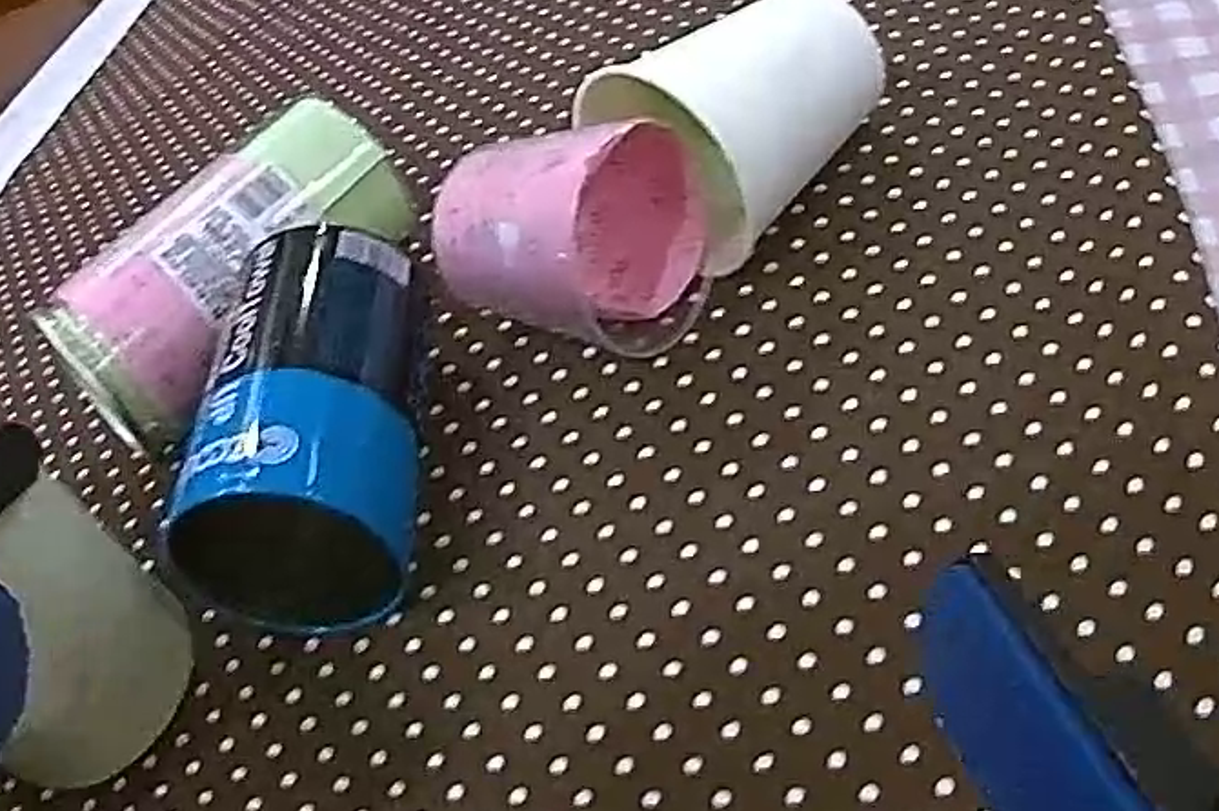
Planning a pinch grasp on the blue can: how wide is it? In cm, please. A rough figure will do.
The true width of the blue can is 6 centimeters.
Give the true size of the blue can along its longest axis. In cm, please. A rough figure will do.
In the real world, the longest dimension of the blue can is about 12 centimeters.
